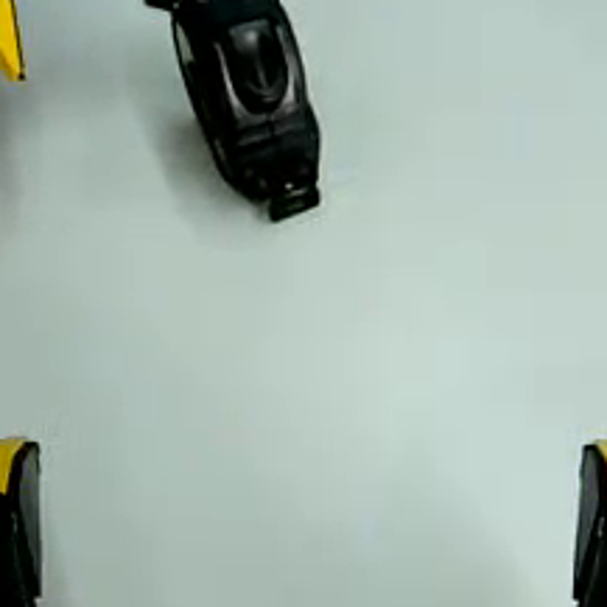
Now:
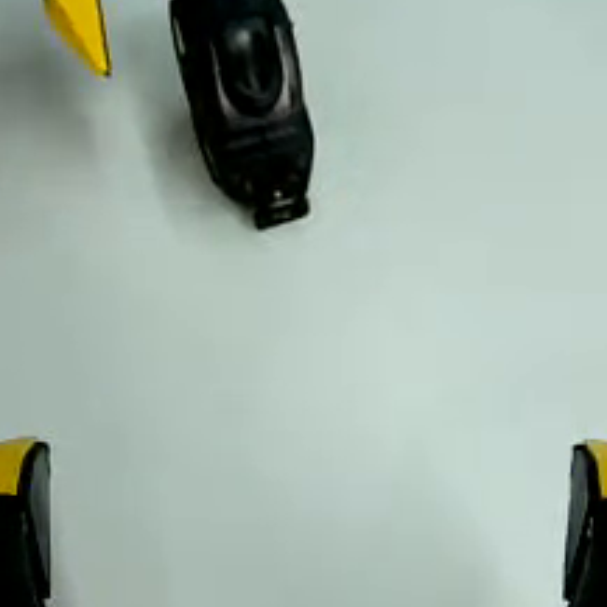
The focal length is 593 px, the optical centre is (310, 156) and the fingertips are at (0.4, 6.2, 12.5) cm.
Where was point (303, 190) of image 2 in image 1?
[313, 181]
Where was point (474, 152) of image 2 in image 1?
[470, 139]
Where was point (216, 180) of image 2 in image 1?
[228, 177]
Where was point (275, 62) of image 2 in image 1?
[280, 61]
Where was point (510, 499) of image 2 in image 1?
[517, 496]
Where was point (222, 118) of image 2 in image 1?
[231, 117]
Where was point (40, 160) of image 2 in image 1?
[47, 172]
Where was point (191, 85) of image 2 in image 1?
[196, 90]
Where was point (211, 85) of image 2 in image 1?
[219, 85]
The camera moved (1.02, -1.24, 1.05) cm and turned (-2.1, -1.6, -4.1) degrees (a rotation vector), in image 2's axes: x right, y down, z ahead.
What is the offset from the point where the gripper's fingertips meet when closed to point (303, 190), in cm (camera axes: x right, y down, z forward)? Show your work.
In image 1: (313, 181)
Lens distortion: small
Without the rotation = (313, 181) rotated by (2.1, 1.6, 4.1) degrees = (329, 160)
Shift in y = 160 - 190 = -30 px
Pixels from centre = 160 - 156 = 4 px
Depth = (focal length · move down - pixels from centre · move ahead) / shift = (593 · (-1.24) - 4 · 1.05) / (-30) = (-735.32 - 4.2) / (-30) = -739.52 / (-30) = 24.7 cm
Right of the camera = (x - centre x) · depth / focal length = (303 - 310) · 24.7 / 593 = -0.3 cm
Down from the camera = (y - centre y) · depth / focal length = (190 - 156) · 24.7 / 593 = 1.4 cm
Offset = (right, down, depth) - fingertips = (-0.3, 1.4, 24.7) - (0.4, 6.2, 12.5) = (-0.7, -4.8, 12.2) cm
Between the fingers? no
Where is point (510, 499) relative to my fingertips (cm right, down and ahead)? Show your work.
In image 1: (517, 496)
Lens distortion: too large to triangulate
Depth by eye ≈ 15.4 cm
Right of the camera ≈ 6.2 cm
Down from the camera ≈ 10.6 cm
Offset = (right, down, depth) - fingertips = (6.2, 10.6, 15.4) - (0.4, 6.2, 12.5) = (5.8, 4.4, 2.9) cm
Between the fingers? no
